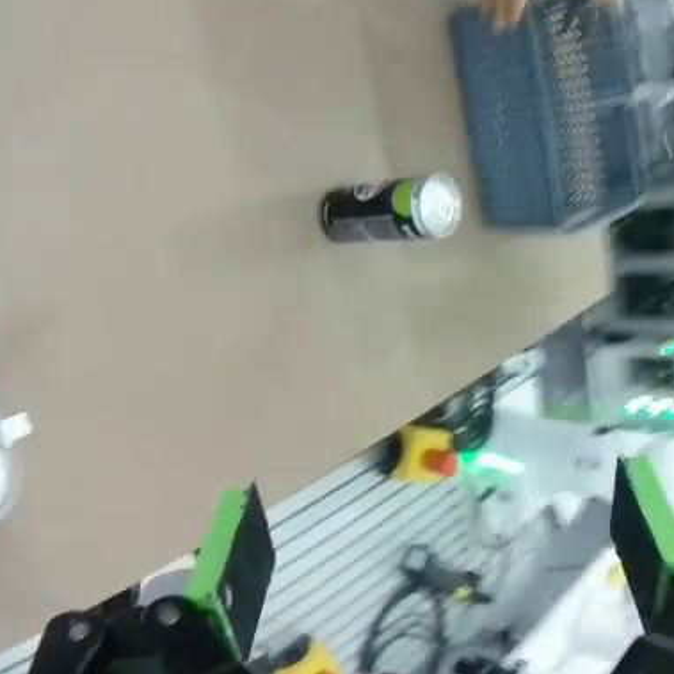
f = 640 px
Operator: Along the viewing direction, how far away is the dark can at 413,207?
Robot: ~21.1 in
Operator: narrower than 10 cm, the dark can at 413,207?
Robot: yes
